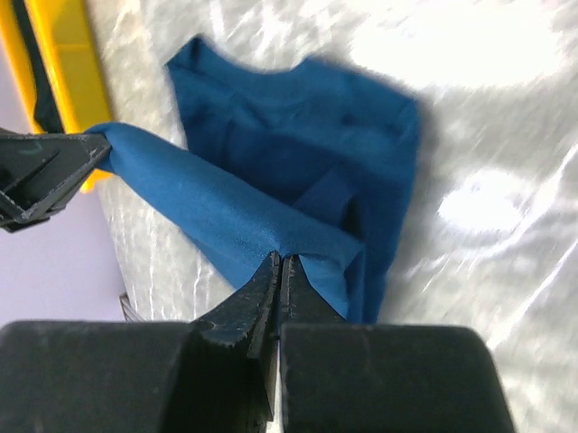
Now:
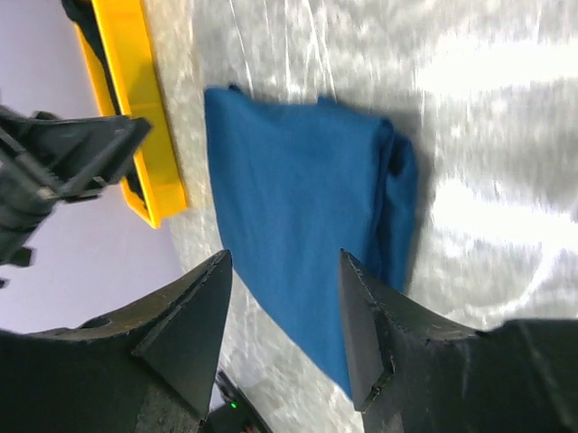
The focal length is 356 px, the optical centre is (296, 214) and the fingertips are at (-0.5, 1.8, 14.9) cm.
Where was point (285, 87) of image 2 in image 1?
[261, 28]
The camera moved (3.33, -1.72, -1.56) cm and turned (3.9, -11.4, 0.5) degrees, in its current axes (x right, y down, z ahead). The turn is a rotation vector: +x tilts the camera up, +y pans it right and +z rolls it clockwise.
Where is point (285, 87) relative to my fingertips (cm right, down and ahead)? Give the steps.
Match in image 1: (261, 28)
Lens distortion: small
With the camera's turn undone = (261, 28) rotated by (-3.9, 11.4, -0.5) degrees = (331, 58)
Shift in x = 331 - 285 = 46 px
Pixels from centre = 331 - 296 = 35 px
Depth = (focal length * move right - pixels from centre * move ahead) / shift = (356 * 3.33 - 35 * (-1.56)) / 46 = (1185.48 - (-54.6)) / 46 = 1240.08 / 46 = 27.0 cm
Right of the camera = (x - centre x) * depth / focal length = (285 - 296) * 27.0 / 356 = -0.8 cm
Down from the camera = (y - centre y) * depth / focal length = (87 - 214) * 27.0 / 356 = -9.6 cm
From the fingertips = (right, down, depth) - fingertips = (-0.8, -9.6, 27.0) - (-0.5, 1.8, 14.9) = (-0.3, -11.4, 12.1) cm
Would closing now pinch that exact spot? no
